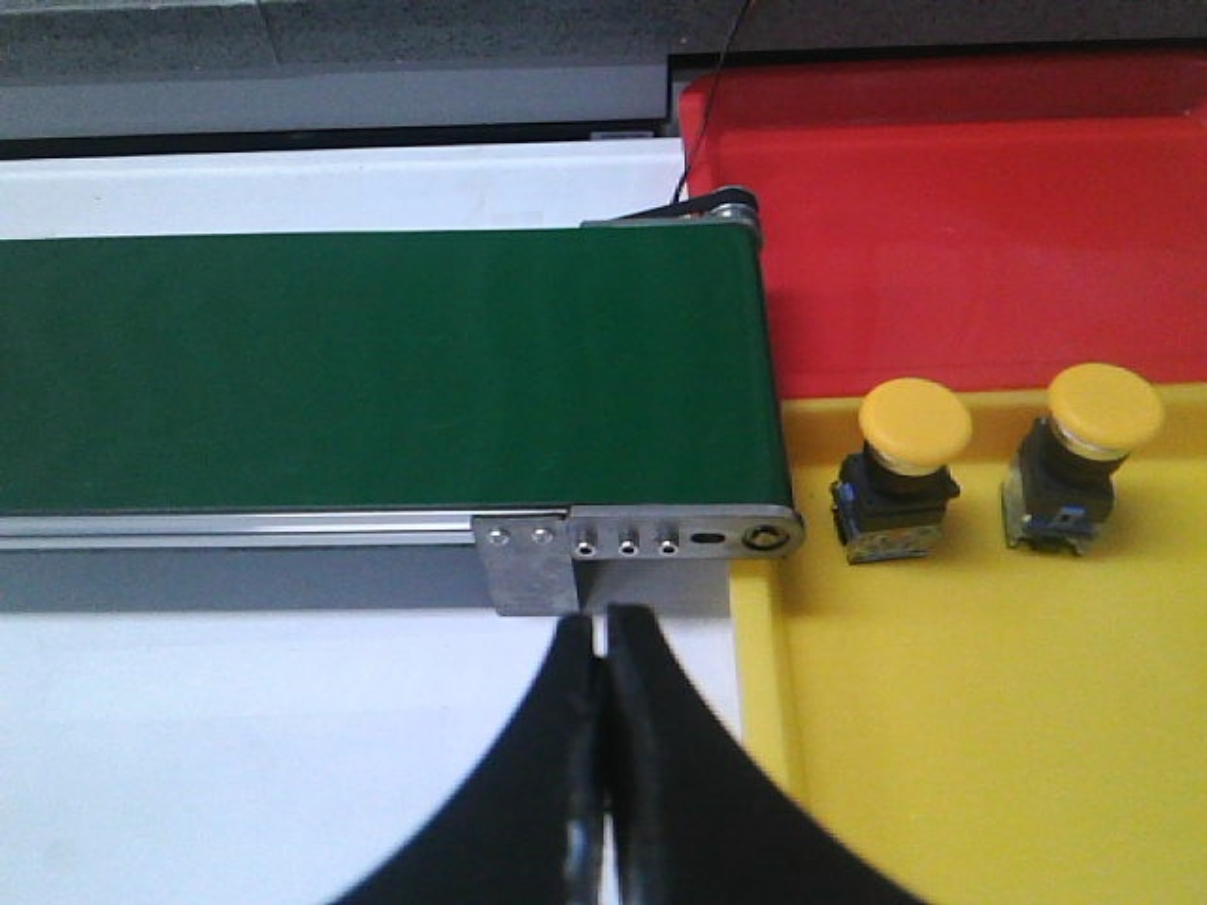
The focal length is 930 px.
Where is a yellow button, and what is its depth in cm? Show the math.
Position in the image: (915, 423)
Edges: (883, 383), (946, 461)
Apparent span = sqrt((946 - 883)^2 + (461 - 383)^2) = 100 px
True span ≈ 3.6 cm
Depth = focal length * true span / apparent span = 930 * 3.6 / 100 = 33.5 cm
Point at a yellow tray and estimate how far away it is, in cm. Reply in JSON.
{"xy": [983, 707], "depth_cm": 33.5}
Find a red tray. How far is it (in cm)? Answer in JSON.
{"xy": [987, 221], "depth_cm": 50.5}
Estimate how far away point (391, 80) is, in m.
0.545
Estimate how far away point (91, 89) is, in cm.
54.6
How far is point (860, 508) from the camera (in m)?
0.351
